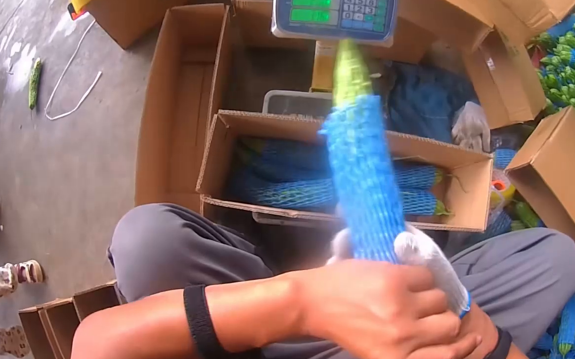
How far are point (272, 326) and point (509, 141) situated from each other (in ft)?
2.932

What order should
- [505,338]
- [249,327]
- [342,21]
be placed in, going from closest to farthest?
1. [249,327]
2. [505,338]
3. [342,21]

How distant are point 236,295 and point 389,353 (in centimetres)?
13.2

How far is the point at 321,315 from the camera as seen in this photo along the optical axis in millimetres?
226

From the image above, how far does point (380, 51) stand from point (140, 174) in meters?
0.730

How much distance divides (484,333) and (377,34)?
535mm

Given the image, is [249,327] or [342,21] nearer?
[249,327]

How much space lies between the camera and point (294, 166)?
63.3 cm

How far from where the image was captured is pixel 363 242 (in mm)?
265

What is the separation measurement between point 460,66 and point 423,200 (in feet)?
1.607

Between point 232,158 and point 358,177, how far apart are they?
17.25 inches

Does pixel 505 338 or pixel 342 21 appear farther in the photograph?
pixel 342 21

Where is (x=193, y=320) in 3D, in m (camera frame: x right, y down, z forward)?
(-0.081, 0.115, 0.225)

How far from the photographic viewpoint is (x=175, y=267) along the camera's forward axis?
27.6cm

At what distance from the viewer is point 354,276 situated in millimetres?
218

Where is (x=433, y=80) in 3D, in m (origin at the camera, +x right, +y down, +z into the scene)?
(0.435, -0.305, 0.808)

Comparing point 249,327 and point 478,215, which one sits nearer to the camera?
point 249,327

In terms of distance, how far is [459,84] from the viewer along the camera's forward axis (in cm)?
80.2

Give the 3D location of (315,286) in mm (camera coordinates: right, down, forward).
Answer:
(21, 87, 234)

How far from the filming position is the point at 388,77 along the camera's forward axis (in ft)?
2.677

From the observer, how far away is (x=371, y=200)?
0.266m

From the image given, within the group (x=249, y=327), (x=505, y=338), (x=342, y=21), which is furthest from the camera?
(x=342, y=21)

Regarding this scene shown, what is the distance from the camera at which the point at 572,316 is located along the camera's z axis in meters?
0.520
